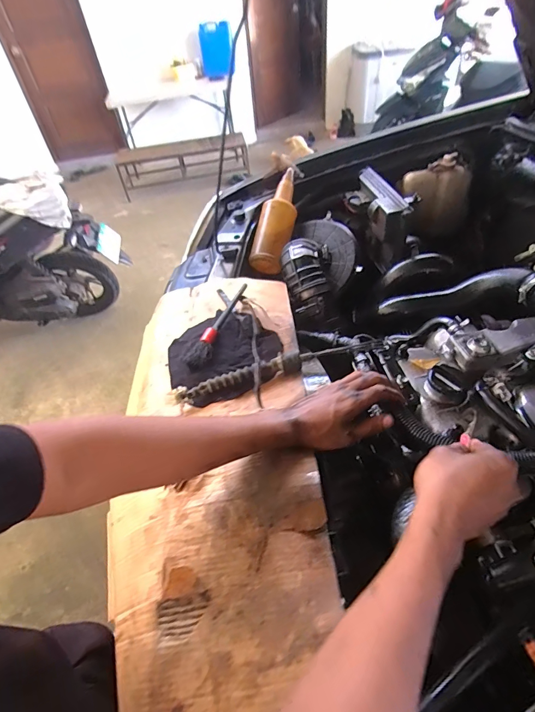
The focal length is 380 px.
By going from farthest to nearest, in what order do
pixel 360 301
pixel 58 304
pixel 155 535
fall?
1. pixel 58 304
2. pixel 360 301
3. pixel 155 535

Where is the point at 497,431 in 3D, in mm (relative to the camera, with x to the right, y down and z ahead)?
(329, 108, 549)

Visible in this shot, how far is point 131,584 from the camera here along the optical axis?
47.1 centimetres

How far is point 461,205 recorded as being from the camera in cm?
105.6

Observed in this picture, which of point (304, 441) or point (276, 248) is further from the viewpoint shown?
point (276, 248)

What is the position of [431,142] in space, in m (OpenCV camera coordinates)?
(0.457, -0.595, 1.068)

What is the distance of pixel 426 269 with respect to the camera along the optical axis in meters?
0.835

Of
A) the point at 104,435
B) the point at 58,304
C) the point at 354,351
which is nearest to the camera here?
the point at 104,435

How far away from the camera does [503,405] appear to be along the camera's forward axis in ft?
1.849

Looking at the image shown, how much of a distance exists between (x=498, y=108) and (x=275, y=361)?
104.7cm

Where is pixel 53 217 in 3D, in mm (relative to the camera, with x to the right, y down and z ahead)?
(-995, -645, 1780)

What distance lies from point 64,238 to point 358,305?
5.423 ft

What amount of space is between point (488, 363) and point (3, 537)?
5.859 ft

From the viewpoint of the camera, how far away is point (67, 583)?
1.406 m

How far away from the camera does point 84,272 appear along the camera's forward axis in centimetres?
215.6

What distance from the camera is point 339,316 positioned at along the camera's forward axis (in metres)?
0.790

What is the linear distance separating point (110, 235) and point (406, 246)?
172.3 cm

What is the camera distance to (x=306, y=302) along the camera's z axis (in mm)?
792

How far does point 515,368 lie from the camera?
617 millimetres

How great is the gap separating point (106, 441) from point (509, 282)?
2.434 ft

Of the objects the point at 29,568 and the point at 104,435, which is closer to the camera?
the point at 104,435

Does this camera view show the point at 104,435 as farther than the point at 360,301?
No

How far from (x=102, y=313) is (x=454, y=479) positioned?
226.6cm
